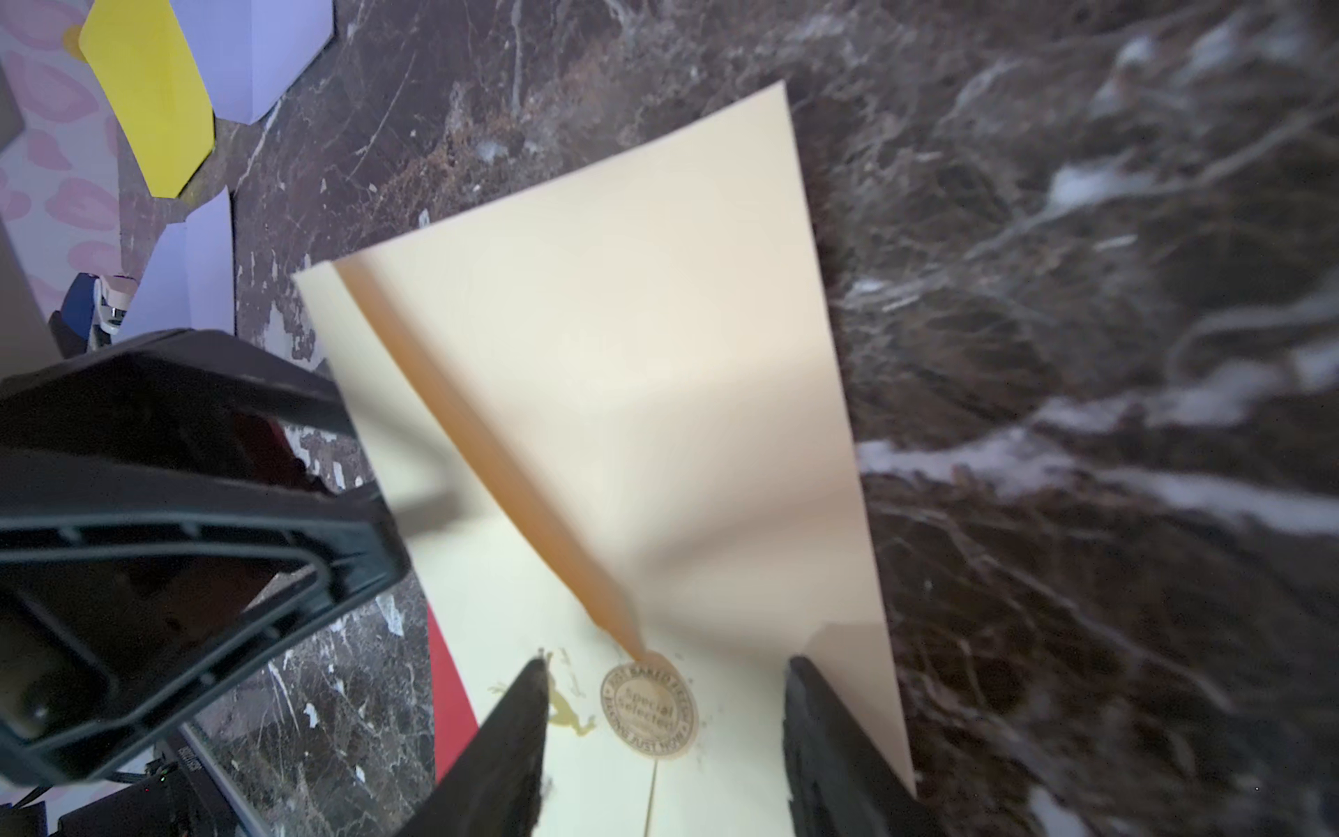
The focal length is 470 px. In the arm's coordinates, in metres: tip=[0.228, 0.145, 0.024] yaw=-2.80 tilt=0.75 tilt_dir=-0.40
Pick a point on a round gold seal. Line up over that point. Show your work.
Round gold seal: at (648, 705)
Spot straight below the gripper: (667, 687)
Error right in the picture ≈ -0.013 m
Error up in the picture ≈ -0.012 m
Picture right, in the arm's axes = (cos(yaw), sin(yaw)) = (cos(-2.80), sin(-2.80)) = (-0.942, -0.335)
Picture up, in the arm's axes = (-sin(yaw), cos(yaw)) = (0.335, -0.942)
Move = error right × picture right + error up × picture up = -0.013 × (-0.942, -0.335) + (-0.012) × (0.335, -0.942) = (0.008, 0.016) m
Goal = tip + move = (0.228, 0.145) + (0.008, 0.016) = (0.236, 0.161) m
Length of the move = √(0.008² + 0.016²) = 0.018 m
Lined up to begin with (within 0.02 m)? 0.018 < 0.02, so yes
